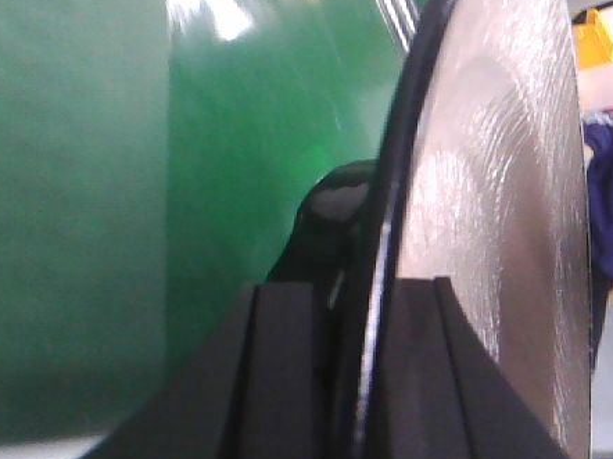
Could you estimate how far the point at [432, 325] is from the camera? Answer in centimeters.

I'd say 9.9 centimeters.

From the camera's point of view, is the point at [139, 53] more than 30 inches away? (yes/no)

no

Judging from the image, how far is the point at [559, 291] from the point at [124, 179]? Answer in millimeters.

About 217 millimeters apart.

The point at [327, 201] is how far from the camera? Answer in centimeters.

35.6 centimeters from the camera.

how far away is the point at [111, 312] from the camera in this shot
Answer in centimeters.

It's roughly 33.8 centimeters from the lens.

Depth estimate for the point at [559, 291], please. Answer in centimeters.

The camera is 27.2 centimeters from the point at [559, 291].

